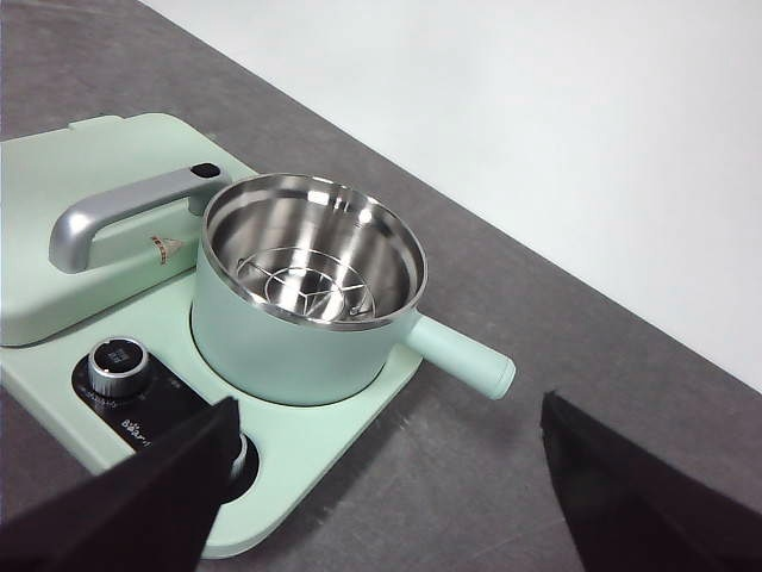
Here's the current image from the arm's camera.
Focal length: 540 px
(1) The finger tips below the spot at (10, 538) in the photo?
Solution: No.
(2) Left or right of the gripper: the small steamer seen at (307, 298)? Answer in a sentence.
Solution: To bring the tool in line with the small steamer seen at (307, 298), nudge it left.
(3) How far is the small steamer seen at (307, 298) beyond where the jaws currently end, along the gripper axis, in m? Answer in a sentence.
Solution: The approach-axis offset between the TCP and the small steamer seen at (307, 298) is 0.263 m.
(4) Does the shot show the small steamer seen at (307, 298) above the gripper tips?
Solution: Yes.
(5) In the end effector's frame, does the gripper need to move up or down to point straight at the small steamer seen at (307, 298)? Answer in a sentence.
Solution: To aim directly at the small steamer seen at (307, 298), the end effector must shift, in its own frame, down.
